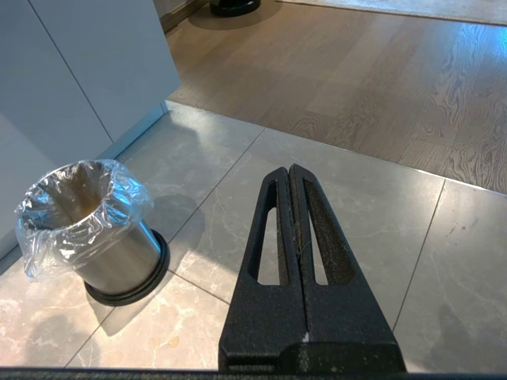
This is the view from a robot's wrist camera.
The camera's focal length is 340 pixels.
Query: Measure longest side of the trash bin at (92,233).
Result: Roughly 35 cm
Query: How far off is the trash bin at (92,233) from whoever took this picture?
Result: Roughly 62 cm
